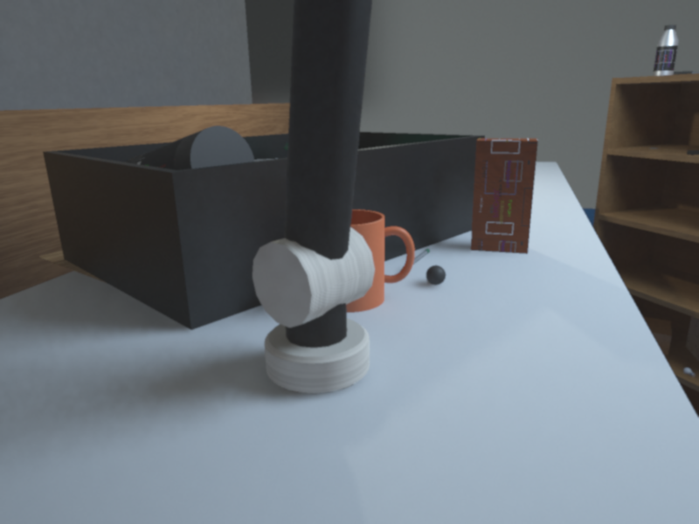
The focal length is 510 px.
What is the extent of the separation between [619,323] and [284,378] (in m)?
0.368

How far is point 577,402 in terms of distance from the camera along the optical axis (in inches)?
16.13

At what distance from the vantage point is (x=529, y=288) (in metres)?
0.655

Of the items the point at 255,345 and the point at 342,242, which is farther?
the point at 255,345

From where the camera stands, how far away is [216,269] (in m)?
0.559

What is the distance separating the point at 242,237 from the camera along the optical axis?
0.576 meters

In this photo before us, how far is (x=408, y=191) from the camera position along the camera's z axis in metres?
0.781

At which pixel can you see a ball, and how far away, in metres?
[435,275], 0.659 metres

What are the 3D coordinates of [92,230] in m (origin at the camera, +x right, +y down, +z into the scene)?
(-0.352, -0.042, 0.697)

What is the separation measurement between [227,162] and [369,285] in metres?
0.270

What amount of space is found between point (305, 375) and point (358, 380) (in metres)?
0.050

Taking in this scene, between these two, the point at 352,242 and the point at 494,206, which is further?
the point at 494,206

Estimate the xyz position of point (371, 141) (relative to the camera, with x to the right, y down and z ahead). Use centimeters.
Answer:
(4.7, -25.7, 108.0)

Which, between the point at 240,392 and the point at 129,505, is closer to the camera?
the point at 129,505

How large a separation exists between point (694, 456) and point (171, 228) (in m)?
0.487

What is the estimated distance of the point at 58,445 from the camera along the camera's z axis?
0.370 m

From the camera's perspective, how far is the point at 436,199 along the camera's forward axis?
2.754 feet

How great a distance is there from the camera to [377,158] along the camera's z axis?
714 millimetres
